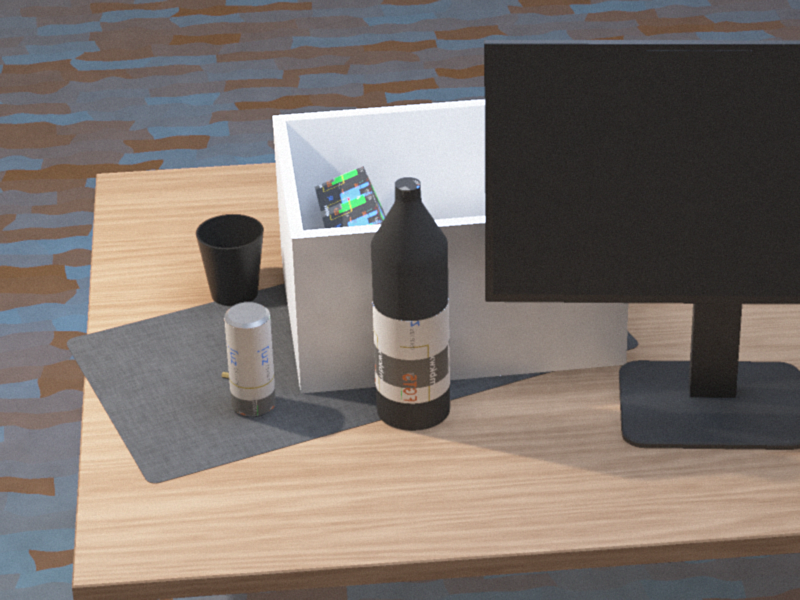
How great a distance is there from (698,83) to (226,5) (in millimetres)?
3169

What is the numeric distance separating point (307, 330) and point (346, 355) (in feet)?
0.199

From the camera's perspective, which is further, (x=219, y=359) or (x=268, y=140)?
(x=268, y=140)

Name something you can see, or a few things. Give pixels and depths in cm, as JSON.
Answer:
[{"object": "cup", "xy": [231, 257], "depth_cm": 284.2}, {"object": "bottle", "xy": [411, 313], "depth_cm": 257.0}]

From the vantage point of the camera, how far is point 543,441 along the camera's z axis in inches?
103.89

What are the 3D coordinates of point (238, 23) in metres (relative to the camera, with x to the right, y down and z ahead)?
(-0.387, -0.662, 5.406)

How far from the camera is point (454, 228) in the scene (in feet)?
8.627

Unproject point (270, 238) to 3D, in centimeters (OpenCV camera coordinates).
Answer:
(-17.4, -8.3, 303.6)

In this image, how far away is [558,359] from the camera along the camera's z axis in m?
2.748

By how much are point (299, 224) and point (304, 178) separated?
0.272 m

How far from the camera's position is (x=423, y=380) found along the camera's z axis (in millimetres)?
2623

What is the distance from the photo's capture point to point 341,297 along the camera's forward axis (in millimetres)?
2662

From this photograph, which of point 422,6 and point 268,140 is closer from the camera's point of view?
point 268,140

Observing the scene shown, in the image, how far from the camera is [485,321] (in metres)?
2.705

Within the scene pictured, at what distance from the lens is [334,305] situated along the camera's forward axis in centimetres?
266.7

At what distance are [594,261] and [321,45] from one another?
280.3 cm

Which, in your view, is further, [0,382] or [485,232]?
[0,382]

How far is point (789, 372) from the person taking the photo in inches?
107.35
